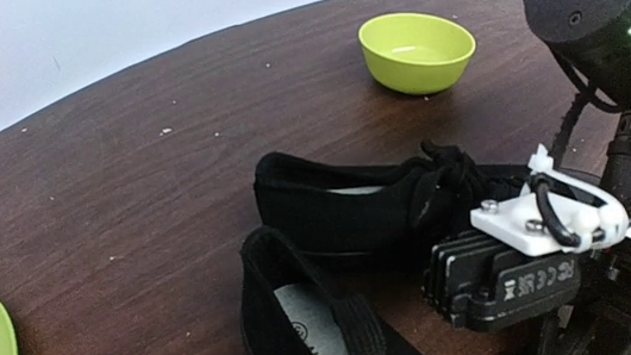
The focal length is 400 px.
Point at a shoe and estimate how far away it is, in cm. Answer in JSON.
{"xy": [353, 217], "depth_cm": 21.0}
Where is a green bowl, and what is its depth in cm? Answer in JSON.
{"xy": [424, 51], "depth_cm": 41.7}
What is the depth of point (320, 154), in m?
0.325
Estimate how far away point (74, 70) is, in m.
0.409
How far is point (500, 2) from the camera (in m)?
0.595
